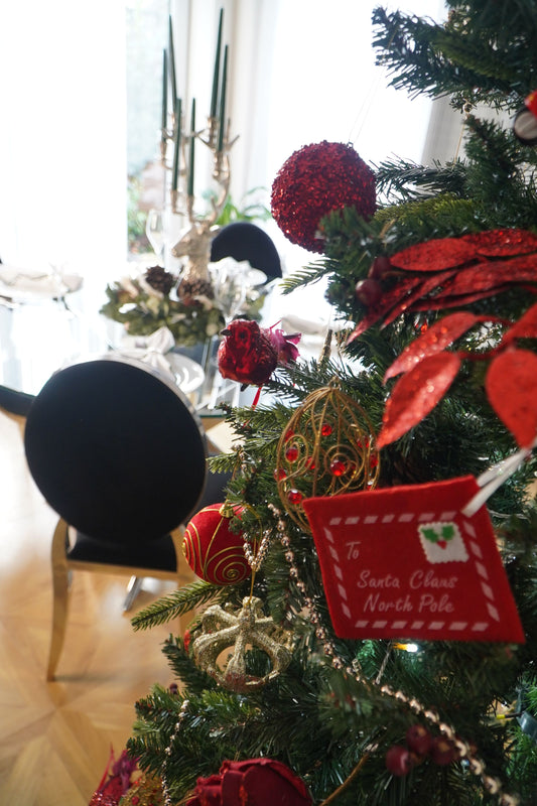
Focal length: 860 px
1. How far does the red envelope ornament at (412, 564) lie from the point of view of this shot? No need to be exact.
The red envelope ornament at (412, 564) sits about 69 centimetres away.
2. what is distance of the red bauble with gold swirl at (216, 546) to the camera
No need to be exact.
About 94 centimetres.
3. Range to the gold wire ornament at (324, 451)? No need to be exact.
Estimated at 81 centimetres.
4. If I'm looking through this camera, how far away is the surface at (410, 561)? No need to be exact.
Maybe 69 centimetres.
